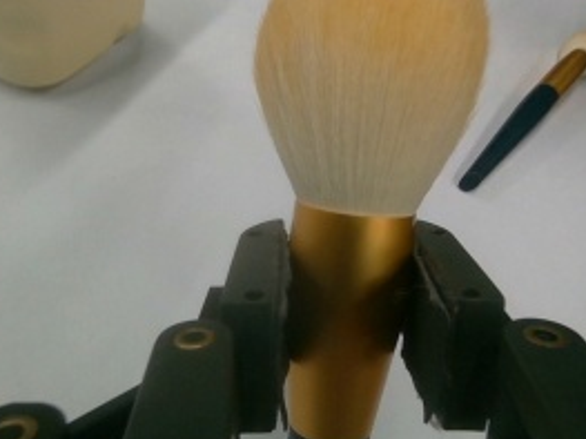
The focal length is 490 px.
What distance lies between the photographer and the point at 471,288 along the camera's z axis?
0.220 feet

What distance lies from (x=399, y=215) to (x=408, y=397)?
0.437 feet

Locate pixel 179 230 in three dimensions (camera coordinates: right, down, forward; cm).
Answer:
(-4.7, 0.5, 19.9)

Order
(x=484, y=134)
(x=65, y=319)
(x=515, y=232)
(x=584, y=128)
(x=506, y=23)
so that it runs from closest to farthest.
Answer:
(x=65, y=319) < (x=515, y=232) < (x=484, y=134) < (x=584, y=128) < (x=506, y=23)

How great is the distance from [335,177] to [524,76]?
0.962 feet

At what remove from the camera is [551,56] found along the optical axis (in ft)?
1.094

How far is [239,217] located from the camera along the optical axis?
0.209m

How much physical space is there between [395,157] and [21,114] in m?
0.192

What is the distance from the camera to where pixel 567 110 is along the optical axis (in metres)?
0.308

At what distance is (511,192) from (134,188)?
19.1 centimetres

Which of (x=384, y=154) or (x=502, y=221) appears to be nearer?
(x=384, y=154)

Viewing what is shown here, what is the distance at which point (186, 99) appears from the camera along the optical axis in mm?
234

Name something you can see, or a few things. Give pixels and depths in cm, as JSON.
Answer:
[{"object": "large brush", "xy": [364, 130], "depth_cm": 7.0}]

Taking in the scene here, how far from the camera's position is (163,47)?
9.73 inches

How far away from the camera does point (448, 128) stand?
72 millimetres

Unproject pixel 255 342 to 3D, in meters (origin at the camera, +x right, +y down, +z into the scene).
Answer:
(-0.005, 0.018, 0.069)

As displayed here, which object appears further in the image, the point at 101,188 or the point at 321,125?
the point at 101,188

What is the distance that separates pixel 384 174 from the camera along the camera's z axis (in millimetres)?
73
